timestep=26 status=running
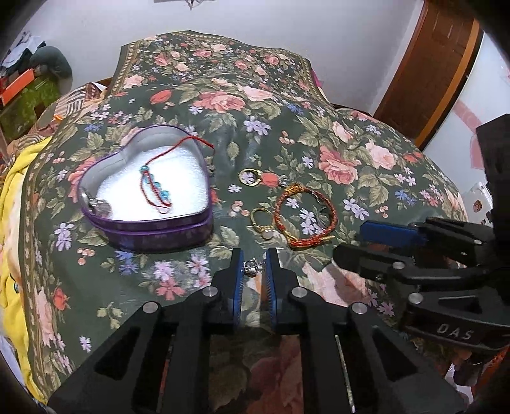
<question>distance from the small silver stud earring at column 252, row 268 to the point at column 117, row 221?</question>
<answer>Close to 0.089 meters.</answer>
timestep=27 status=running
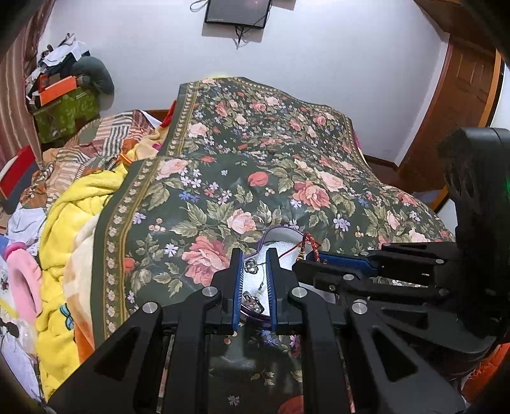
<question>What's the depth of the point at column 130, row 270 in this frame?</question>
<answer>It's 0.163 meters away.</answer>
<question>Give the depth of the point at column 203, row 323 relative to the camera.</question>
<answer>Depth: 0.061 meters.</answer>
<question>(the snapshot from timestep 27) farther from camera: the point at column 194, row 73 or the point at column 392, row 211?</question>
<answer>The point at column 194, row 73 lies farther out.</answer>
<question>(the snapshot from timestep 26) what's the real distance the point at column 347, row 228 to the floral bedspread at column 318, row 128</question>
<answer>Straight line: 0.140 meters.</answer>
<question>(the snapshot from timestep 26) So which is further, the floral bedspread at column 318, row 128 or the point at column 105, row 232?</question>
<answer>the floral bedspread at column 318, row 128</answer>
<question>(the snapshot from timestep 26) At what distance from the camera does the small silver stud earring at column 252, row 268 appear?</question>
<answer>Roughly 0.125 meters from the viewpoint.</answer>
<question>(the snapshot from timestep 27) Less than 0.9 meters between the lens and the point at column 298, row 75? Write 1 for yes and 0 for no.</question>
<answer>0</answer>
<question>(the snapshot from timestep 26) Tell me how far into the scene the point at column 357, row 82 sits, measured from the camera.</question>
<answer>I'd say 1.548 meters.</answer>
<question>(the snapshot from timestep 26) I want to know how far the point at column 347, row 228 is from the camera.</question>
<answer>0.167 meters, roughly.</answer>
